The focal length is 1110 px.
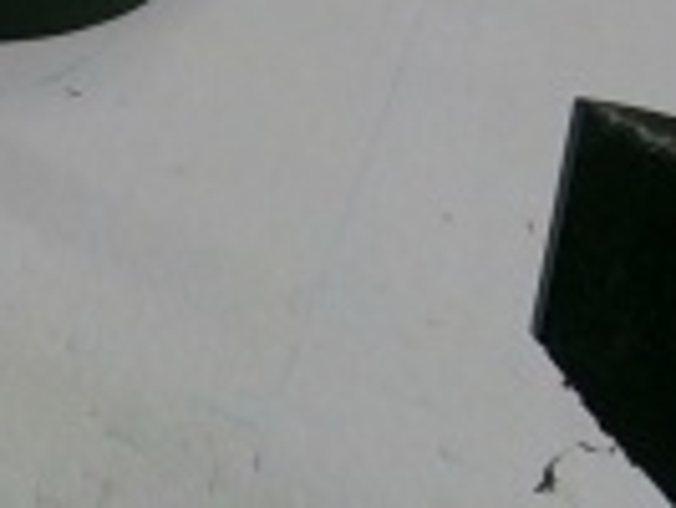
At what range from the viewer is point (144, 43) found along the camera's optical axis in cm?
27.8

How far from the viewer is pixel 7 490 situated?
18.6 cm

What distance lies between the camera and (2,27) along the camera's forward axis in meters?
0.258

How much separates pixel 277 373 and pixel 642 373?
123 mm

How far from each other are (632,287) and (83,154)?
16.2 centimetres

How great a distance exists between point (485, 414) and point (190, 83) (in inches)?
4.14

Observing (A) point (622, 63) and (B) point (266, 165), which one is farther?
(A) point (622, 63)

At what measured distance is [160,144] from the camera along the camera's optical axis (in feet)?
0.838

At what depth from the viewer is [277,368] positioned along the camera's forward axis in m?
0.223

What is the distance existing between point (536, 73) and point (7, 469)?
0.188 m

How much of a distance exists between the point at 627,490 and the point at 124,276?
4.10 inches

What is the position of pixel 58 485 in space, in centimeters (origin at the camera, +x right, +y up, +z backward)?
(-4.9, -4.1, -19.0)

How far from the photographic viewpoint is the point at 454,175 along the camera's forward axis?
27.9cm

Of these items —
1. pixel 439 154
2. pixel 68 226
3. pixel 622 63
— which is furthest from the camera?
pixel 622 63

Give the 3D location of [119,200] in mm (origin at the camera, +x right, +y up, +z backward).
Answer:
(-47, 12, -239)

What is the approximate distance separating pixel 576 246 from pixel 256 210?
0.466ft

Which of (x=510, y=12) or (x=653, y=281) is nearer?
(x=653, y=281)

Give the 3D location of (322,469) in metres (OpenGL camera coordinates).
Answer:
(-0.004, -0.040, -0.211)

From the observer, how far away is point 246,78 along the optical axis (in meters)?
0.281

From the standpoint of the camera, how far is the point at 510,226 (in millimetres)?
273

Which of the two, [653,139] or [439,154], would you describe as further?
[439,154]

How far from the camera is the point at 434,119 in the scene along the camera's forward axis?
29.1cm

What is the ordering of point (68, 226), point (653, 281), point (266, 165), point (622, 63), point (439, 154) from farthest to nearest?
point (622, 63) > point (439, 154) > point (266, 165) > point (68, 226) > point (653, 281)
